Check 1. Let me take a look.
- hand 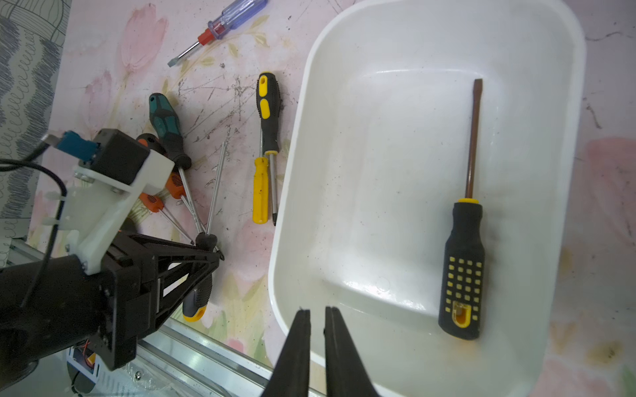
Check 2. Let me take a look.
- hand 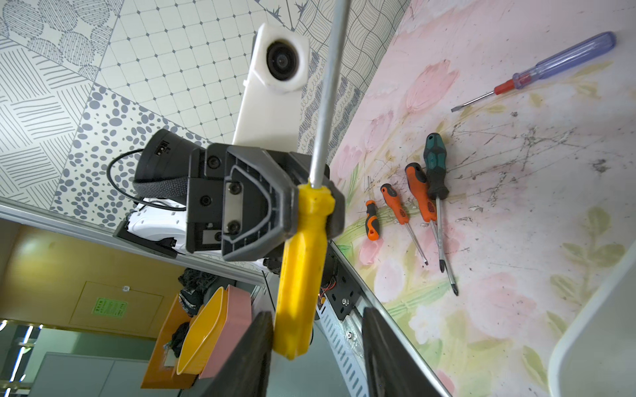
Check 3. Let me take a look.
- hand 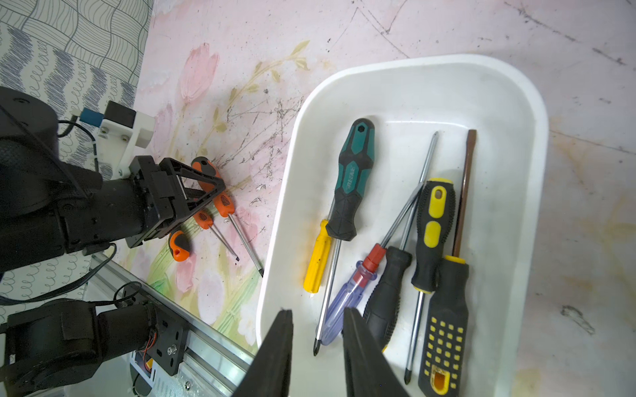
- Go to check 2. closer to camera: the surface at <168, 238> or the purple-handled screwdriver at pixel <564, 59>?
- the purple-handled screwdriver at pixel <564, 59>
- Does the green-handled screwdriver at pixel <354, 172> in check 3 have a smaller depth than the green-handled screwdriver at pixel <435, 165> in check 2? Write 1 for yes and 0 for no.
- 1
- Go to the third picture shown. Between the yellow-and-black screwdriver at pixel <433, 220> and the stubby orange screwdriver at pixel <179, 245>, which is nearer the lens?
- the yellow-and-black screwdriver
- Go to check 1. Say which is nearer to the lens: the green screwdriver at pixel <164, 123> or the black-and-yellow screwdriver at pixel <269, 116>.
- the black-and-yellow screwdriver
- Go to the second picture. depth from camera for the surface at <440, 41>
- approximately 47.9 centimeters
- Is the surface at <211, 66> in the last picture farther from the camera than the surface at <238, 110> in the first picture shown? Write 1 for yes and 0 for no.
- 1
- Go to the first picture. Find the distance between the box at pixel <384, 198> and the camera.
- approximately 20.8 centimeters
